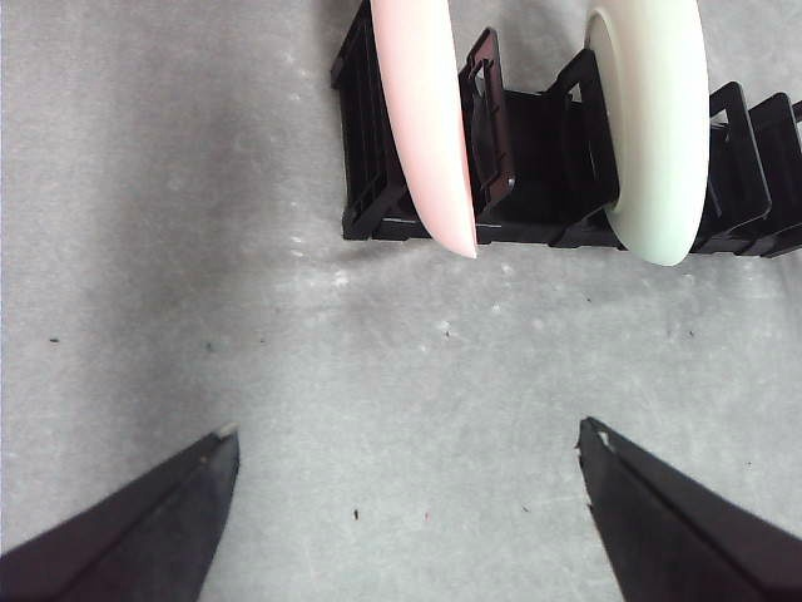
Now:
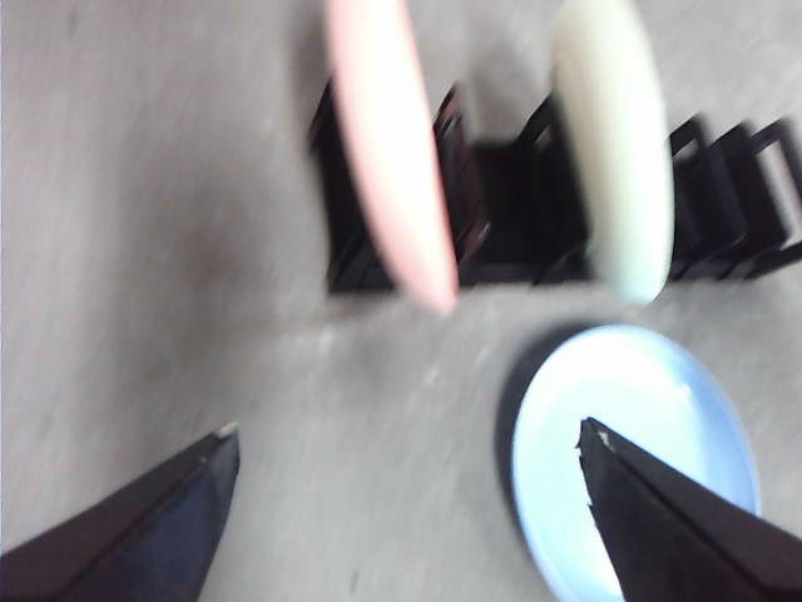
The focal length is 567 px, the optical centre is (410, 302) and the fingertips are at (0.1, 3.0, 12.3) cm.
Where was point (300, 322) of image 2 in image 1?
[313, 263]
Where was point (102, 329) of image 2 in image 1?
[111, 253]
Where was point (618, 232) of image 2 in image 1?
[643, 199]
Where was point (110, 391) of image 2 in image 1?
[118, 316]
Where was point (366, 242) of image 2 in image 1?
[390, 183]
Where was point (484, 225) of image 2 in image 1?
[508, 178]
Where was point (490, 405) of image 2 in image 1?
[501, 359]
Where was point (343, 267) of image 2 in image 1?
[362, 210]
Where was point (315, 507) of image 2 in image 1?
[320, 445]
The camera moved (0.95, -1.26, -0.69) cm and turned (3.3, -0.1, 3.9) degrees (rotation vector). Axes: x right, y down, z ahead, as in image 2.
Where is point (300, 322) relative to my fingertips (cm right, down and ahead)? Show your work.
In image 1: (313, 263)
Lens distortion: small
Corrected for the turn = (313, 263) rotated by (-3.3, 0.1, -3.9) degrees = (313, 302)
Parallax in y = 302 - 322 = -20 px
Pixels from centre = 302 - 302 = 0 px
Depth = (focal length × move down - pixels from centre × move ahead) / parallax = (567 × (-1.26) - 0 × (-0.69)) / (-20) = (-714.42 - 0) / (-20) = -714.42 / (-20) = 35.7 cm
Right of the camera = (x - centre x) × depth / focal length = (300 - 410) × 35.7 / 567 = -6.9 cm
Down from the camera = (y - centre y) × depth / focal length = (322 - 302) × 35.7 / 567 = 1.3 cm
Offset = (right, down, depth) - fingertips = (-6.9, 1.3, 35.7) - (0.1, 3.0, 12.3) = (-7.0, -1.7, 23.4) cm
Would closing now pinch that exact spot? no
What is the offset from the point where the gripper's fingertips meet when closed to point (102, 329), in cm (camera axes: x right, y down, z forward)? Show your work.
In image 1: (111, 253)
Lens distortion: small
Corrected for the turn = (111, 253) rotated by (-3.3, 0.1, -3.9) degrees = (111, 306)
Parallax in y = 306 - 329 = -23 px
Pixels from centre = 306 - 302 = 4 px
Depth = (focal length × move down - pixels from centre × move ahead) / parallax = (567 × (-1.26) - 4 × (-0.69)) / (-23) = (-714.42 - (-2.76)) / (-23) = -711.66 / (-23) = 30.9 cm
Right of the camera ≈ -16.6 cm
Down from the camera ≈ 1.5 cm
Offset = (right, down, depth) - fingertips = (-16.6, 1.5, 30.9) - (0.1, 3.0, 12.3) = (-16.7, -1.5, 18.6) cm
Would closing now pinch that exact spot? no
